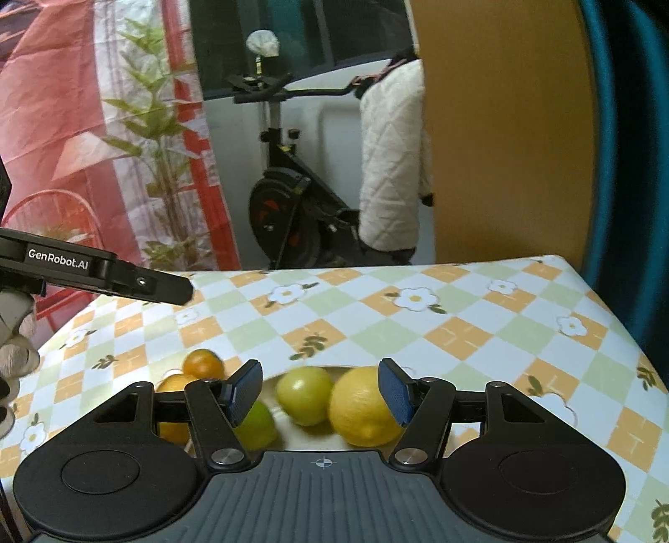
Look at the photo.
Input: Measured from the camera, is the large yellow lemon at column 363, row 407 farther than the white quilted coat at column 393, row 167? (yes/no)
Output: no
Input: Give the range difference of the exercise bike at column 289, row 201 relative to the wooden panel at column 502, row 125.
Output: 86.1 cm
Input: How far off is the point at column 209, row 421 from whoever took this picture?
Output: 7.0 cm
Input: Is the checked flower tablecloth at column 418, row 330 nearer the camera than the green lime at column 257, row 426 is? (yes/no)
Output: no
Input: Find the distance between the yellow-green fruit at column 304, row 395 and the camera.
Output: 22.2 cm
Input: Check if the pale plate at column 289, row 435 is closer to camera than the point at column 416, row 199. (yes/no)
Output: yes
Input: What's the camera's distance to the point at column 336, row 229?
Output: 95.3 cm
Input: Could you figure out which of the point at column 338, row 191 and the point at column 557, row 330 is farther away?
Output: the point at column 338, row 191
